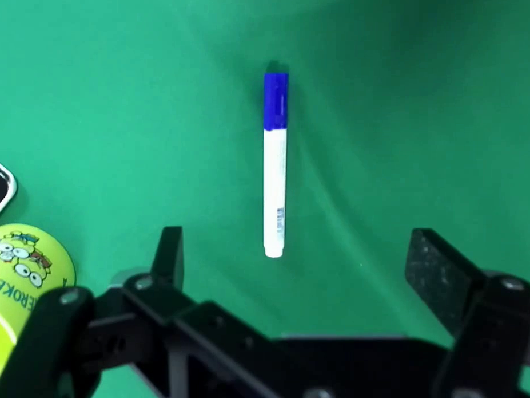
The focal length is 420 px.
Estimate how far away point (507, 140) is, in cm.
29.6
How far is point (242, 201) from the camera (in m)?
0.315
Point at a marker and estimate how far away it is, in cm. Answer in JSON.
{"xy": [277, 79], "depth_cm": 27.7}
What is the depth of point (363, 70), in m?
0.285
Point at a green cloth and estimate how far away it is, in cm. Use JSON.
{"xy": [96, 81], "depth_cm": 29.2}
